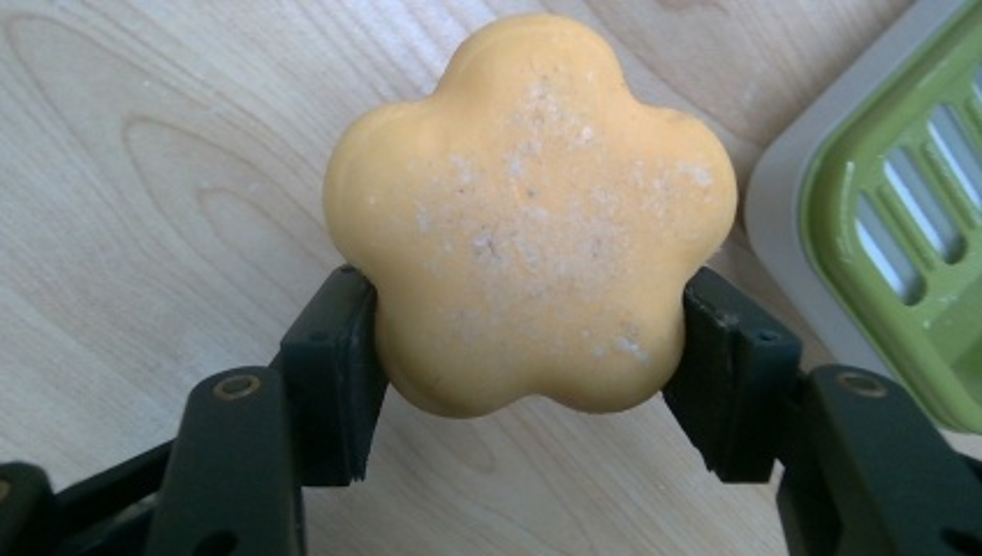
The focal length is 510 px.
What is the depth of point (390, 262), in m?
0.071
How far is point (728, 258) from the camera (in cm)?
14.4
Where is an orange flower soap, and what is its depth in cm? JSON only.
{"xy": [531, 209], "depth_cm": 7.0}
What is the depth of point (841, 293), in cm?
11.4
